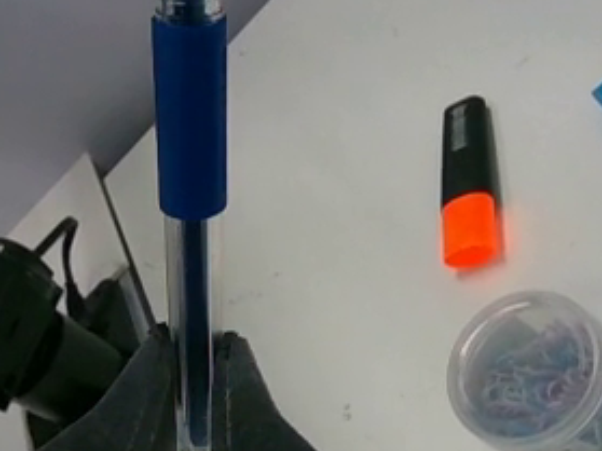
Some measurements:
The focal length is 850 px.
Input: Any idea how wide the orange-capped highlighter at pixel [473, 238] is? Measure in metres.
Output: 0.027 metres
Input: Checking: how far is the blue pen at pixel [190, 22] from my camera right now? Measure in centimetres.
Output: 11.6 centimetres
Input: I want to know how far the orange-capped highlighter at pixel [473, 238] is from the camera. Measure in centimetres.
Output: 39.6 centimetres
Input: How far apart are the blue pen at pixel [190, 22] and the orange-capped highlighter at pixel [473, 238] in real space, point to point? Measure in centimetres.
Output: 30.6 centimetres
